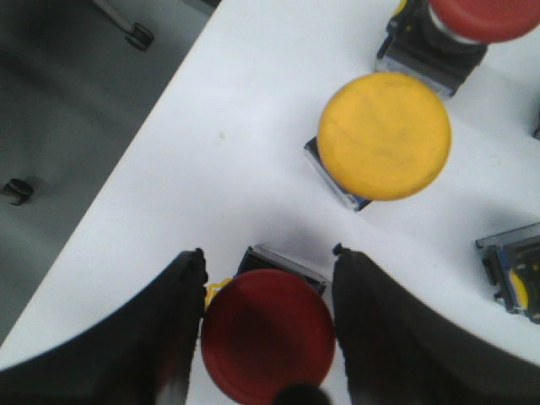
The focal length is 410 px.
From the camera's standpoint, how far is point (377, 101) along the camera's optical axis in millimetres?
119

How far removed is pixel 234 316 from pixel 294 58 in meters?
0.130

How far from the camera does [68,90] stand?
3.181 ft

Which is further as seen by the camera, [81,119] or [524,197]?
[81,119]

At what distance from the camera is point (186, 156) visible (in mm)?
197

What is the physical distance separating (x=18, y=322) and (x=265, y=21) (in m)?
0.185

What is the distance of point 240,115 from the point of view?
7.78 inches

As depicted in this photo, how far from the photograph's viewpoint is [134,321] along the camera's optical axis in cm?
8.0

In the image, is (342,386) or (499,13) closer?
(499,13)

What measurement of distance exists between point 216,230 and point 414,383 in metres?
0.133

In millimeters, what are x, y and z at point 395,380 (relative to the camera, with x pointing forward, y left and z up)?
(80, -24, -38)

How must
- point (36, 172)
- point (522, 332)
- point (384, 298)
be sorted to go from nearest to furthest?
1. point (384, 298)
2. point (522, 332)
3. point (36, 172)

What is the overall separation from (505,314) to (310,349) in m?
0.121

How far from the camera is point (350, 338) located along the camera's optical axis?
109 millimetres

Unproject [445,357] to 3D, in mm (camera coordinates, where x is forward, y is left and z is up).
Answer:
(68, -28, -28)

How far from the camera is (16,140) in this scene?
0.968 metres

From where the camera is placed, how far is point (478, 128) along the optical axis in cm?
19.2

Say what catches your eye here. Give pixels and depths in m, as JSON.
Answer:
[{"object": "red button", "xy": [268, 335], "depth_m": 0.113}, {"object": "yellow button", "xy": [386, 136], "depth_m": 0.119}]
